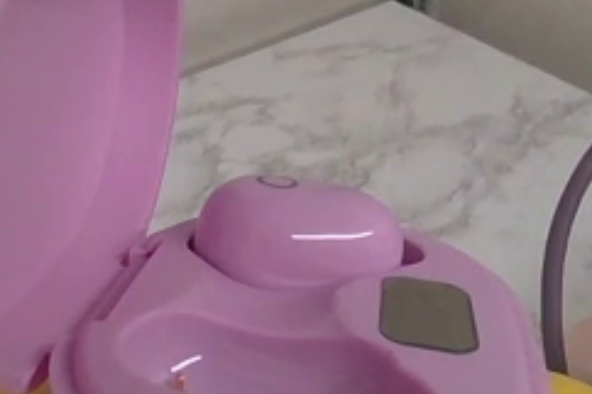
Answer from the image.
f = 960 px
**Which side edge of the image is the lid close to, left or right?**
Left

**If the robot pushed the lid sideways toward the seated earbud located at column 272, row 231, would it push to the right or left, as seen by the camera?**
Right

